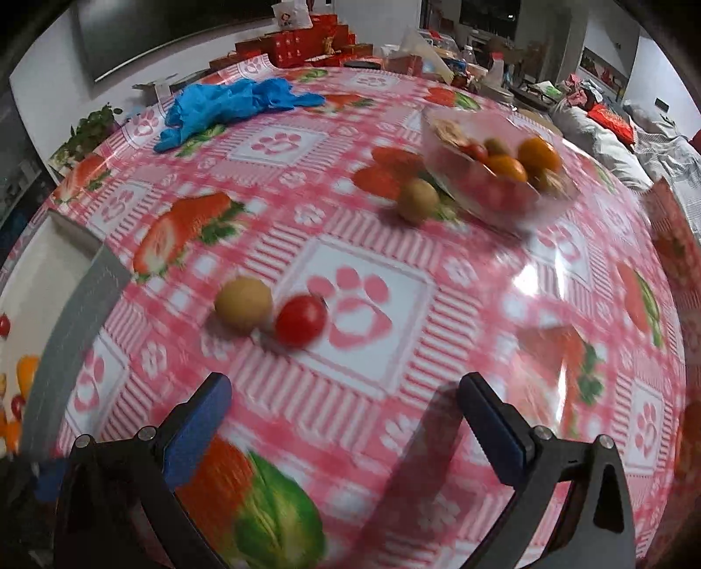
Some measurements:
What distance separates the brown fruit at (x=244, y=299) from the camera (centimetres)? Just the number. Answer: 11.0
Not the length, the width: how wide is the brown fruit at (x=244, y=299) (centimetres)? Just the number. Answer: 2.5
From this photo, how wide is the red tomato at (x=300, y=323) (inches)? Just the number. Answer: 0.8
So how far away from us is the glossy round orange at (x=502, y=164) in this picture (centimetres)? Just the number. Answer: 14.3
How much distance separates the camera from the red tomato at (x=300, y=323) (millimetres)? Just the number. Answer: 108
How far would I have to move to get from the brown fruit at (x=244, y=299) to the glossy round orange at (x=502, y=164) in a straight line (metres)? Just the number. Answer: 0.180
